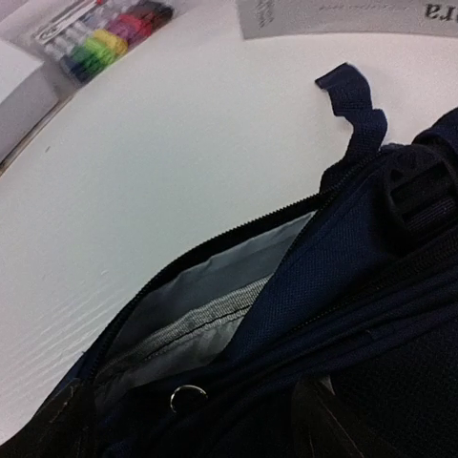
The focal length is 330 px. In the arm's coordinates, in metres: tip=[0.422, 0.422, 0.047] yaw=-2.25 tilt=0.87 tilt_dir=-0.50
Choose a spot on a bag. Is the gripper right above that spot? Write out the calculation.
Bag: at (334, 328)
Where the gripper would land: (220, 384)
Gap right in the image ≈ 0.047 m
Gap up in the image ≈ 0.020 m
Image right, in the arm's axes = (cos(yaw), sin(yaw)) = (cos(-2.25), sin(-2.25)) = (-0.628, -0.778)
Image up, in the arm's axes = (-sin(yaw), cos(yaw)) = (0.778, -0.628)
Move = gap right · image right + gap up · image up = 0.047 · (-0.628, -0.778) + 0.020 · (0.778, -0.628) = (-0.014, -0.049) m
Goal = tip + move = (0.422, 0.422) + (-0.014, -0.049) = (0.408, 0.373) m
Distance to move = √((-0.014)² + (-0.049)²) = 0.051 m
Lined up (within 0.02 m)? 0.051 ≥ 0.02, so no
